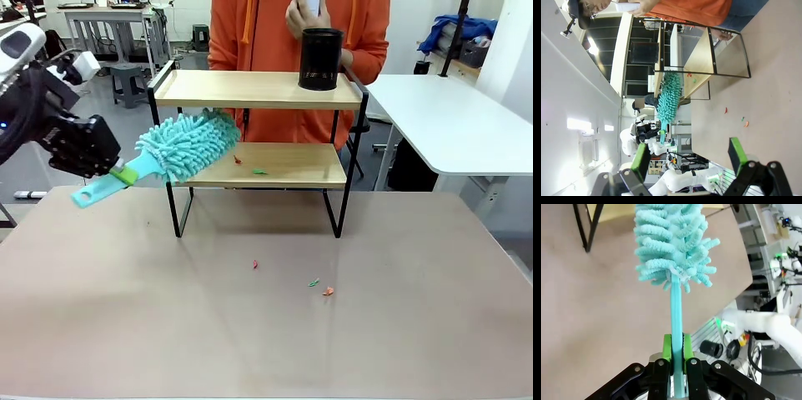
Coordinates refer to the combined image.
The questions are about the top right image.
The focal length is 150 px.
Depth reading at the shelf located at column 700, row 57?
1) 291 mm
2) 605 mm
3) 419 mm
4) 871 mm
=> 2) 605 mm
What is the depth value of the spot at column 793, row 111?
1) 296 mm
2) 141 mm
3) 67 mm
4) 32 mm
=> 1) 296 mm
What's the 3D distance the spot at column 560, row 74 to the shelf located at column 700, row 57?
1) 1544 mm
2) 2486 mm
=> 2) 2486 mm
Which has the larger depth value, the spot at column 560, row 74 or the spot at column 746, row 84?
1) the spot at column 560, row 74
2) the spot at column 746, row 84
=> 1) the spot at column 560, row 74
